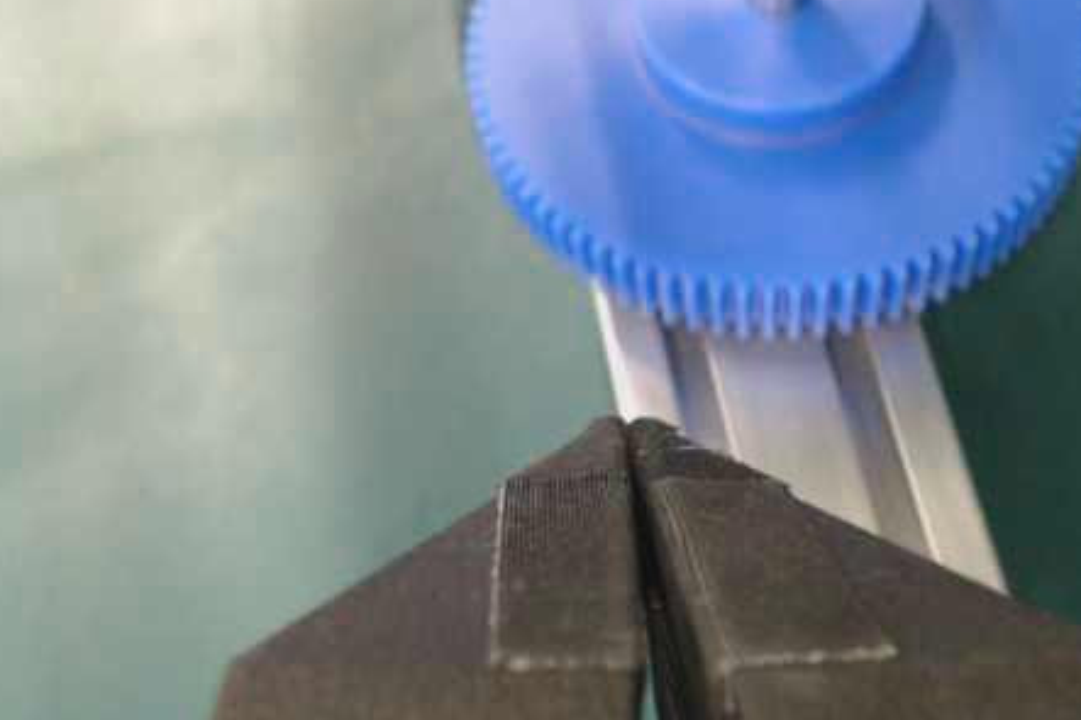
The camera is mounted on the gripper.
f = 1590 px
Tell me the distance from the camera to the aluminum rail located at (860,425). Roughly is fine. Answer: 0.31 m
